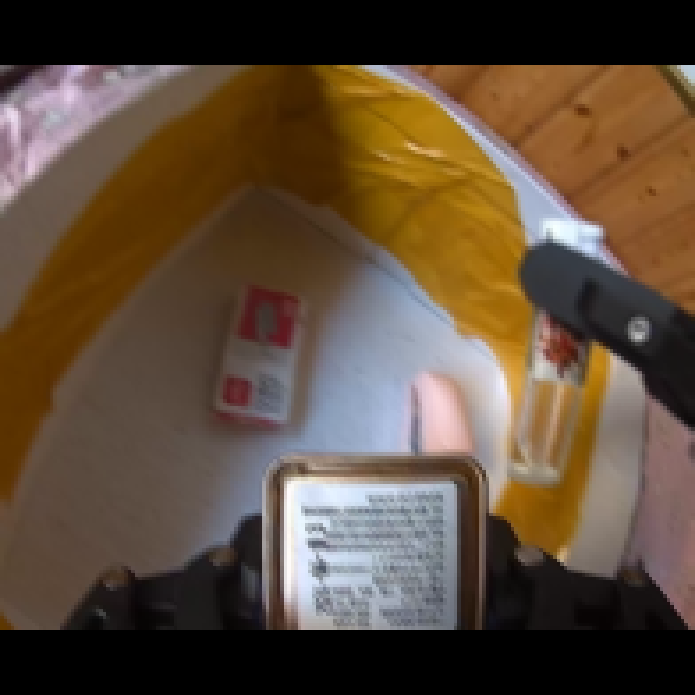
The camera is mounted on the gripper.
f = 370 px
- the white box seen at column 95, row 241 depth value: 11.3 cm
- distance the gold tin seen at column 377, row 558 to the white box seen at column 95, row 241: 14.0 cm
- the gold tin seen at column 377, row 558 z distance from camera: 6.6 cm
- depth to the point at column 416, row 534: 6.8 cm
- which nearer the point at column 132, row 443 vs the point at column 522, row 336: The point at column 132, row 443
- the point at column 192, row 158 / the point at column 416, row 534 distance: 16.4 cm
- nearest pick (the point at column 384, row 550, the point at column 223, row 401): The point at column 384, row 550
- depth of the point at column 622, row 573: 5.6 cm
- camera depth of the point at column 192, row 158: 14.0 cm
